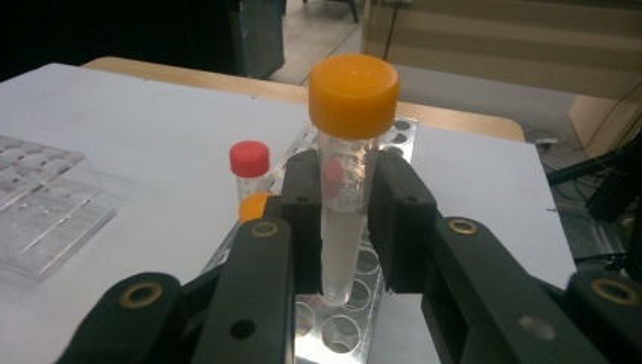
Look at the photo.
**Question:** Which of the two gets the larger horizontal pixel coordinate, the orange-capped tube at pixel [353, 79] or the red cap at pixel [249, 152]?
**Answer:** the orange-capped tube

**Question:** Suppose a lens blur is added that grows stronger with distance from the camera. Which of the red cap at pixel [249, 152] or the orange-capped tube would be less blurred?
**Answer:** the orange-capped tube

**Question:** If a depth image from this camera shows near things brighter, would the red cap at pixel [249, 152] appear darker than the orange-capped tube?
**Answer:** yes

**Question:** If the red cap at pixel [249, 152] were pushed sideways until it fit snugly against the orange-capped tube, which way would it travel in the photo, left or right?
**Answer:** right

